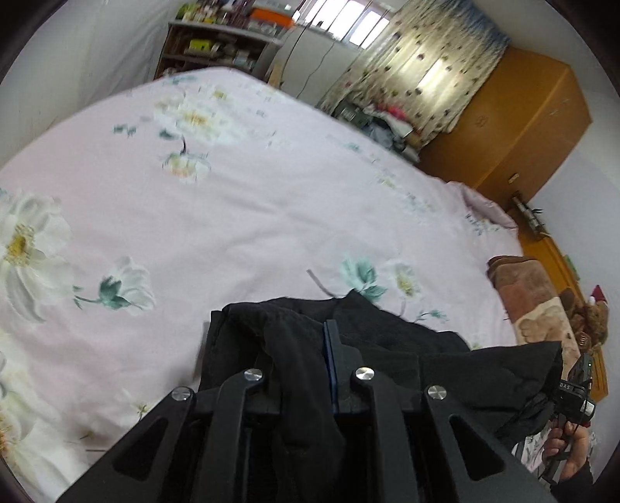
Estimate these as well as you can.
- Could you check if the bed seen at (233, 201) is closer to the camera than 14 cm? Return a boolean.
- False
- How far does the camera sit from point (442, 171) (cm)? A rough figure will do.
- Approx. 145 cm.
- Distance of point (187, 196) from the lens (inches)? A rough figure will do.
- Approx. 11 in.
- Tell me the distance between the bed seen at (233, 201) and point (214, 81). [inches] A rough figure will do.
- Approx. 22 in.
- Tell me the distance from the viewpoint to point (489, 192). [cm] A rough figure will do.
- Approx. 115 cm.
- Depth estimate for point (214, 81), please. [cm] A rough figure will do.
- Approx. 54 cm.
